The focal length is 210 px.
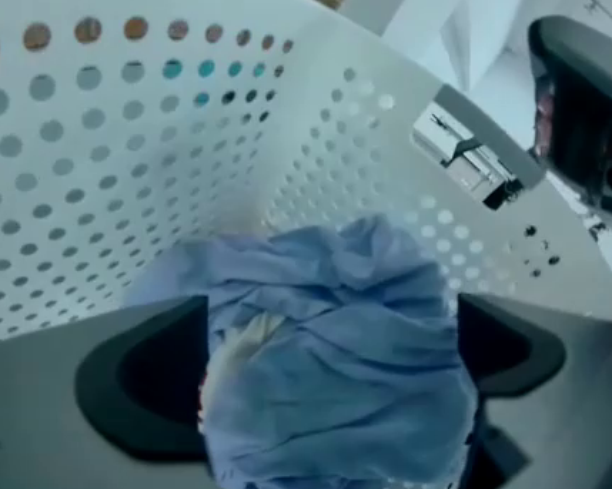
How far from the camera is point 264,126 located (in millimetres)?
133

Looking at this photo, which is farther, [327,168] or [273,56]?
[327,168]

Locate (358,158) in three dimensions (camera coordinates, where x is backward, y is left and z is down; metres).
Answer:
(-0.129, -0.034, -0.055)

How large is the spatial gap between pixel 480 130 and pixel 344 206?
0.104m

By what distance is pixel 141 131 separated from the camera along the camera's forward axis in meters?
0.077

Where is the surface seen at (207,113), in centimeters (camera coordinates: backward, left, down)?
(-9.5, 5.3, -6.5)

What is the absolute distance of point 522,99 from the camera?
2141mm

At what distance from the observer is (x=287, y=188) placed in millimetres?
181

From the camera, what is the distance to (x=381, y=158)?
0.120 meters

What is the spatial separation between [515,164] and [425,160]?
5.3 cm

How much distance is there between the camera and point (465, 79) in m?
1.817

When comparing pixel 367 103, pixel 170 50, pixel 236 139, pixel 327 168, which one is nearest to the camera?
pixel 170 50

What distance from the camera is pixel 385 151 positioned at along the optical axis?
0.116m

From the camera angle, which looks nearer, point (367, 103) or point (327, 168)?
point (367, 103)

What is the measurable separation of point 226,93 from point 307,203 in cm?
10.5

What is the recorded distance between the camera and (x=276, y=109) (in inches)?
4.89

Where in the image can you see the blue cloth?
[337, 365]
